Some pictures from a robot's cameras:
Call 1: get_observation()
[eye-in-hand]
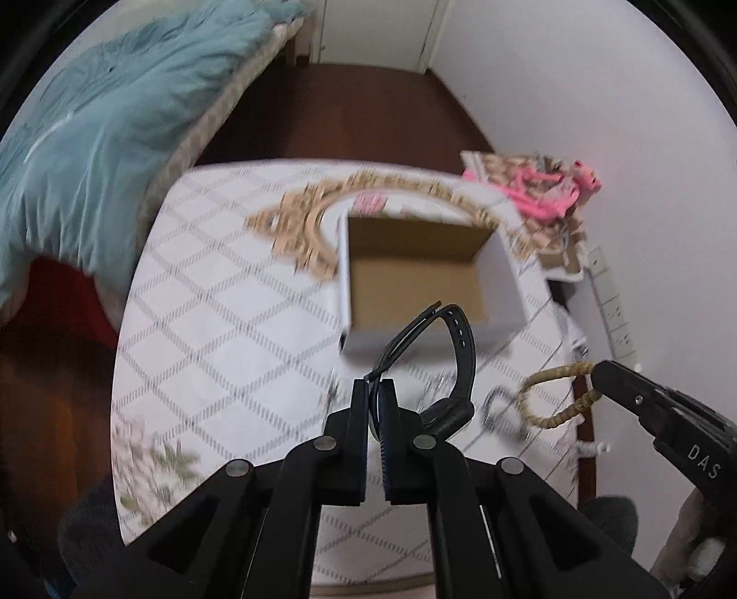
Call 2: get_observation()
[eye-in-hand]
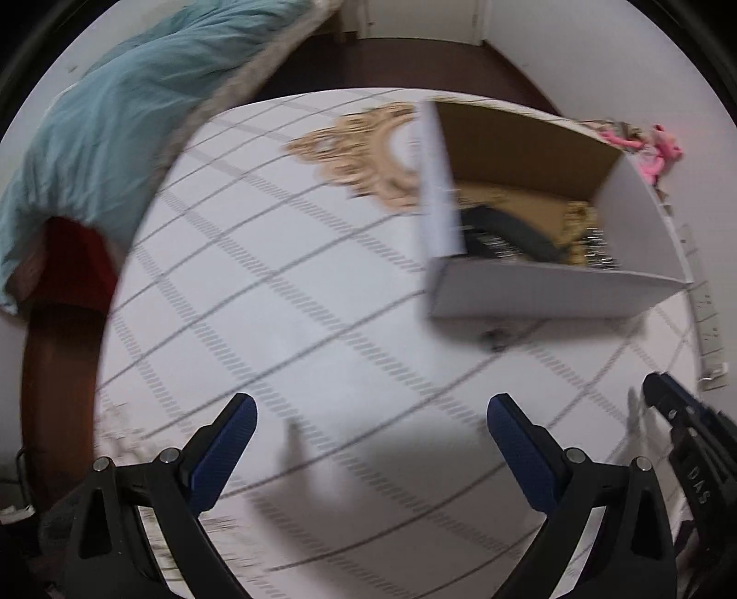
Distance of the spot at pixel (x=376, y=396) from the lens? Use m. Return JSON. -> {"value_m": 0.149}
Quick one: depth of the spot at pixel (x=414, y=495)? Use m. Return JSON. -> {"value_m": 0.129}
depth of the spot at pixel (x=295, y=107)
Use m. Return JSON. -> {"value_m": 0.252}
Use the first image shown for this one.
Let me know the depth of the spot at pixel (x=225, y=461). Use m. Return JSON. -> {"value_m": 0.216}
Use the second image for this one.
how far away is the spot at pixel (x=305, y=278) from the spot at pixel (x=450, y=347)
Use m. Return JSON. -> {"value_m": 0.098}
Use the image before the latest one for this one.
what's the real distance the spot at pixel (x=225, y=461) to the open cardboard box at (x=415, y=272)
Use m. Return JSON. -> {"value_m": 0.291}
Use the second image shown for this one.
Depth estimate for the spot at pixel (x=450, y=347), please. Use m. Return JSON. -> {"value_m": 0.156}
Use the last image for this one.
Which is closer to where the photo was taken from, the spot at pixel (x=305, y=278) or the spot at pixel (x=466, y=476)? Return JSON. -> {"value": "spot at pixel (x=466, y=476)"}
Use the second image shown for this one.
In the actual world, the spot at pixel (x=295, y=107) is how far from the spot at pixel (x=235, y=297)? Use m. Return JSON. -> {"value_m": 0.238}
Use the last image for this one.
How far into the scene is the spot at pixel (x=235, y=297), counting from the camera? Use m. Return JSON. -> {"value_m": 0.173}
